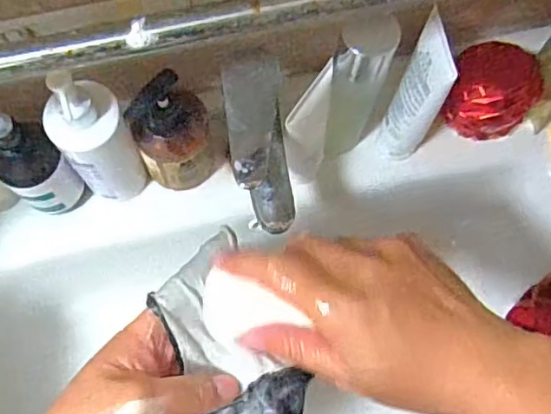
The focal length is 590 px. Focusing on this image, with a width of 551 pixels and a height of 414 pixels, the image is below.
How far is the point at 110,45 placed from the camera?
0.303 meters

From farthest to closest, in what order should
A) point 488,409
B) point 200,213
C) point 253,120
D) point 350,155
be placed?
point 200,213, point 350,155, point 253,120, point 488,409

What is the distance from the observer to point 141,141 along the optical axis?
489mm

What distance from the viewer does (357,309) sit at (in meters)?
0.286

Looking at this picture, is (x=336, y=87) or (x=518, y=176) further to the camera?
(x=518, y=176)

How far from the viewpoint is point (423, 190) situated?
635 mm

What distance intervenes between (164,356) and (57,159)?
0.735ft

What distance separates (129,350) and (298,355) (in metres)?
0.089

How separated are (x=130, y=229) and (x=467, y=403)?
42.3 centimetres

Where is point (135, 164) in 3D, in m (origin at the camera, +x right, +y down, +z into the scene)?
(-0.124, -0.037, 0.514)

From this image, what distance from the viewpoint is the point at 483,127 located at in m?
0.551

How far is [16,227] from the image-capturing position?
0.557 meters

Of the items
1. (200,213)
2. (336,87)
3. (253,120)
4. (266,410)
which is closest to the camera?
(266,410)

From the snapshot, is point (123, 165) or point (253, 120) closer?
point (253, 120)

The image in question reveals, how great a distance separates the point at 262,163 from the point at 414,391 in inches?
7.43

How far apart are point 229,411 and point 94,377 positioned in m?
0.078

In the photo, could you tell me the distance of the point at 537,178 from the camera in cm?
59.5

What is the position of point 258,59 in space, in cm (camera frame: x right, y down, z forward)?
(-1.4, -10.9, 44.1)

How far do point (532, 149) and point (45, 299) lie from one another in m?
0.504

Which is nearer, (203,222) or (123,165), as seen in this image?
(123,165)

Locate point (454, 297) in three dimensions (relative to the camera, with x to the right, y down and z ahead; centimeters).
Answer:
(9.2, 4.7, 31.0)

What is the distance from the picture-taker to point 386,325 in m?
0.286

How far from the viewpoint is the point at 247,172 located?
41.0cm
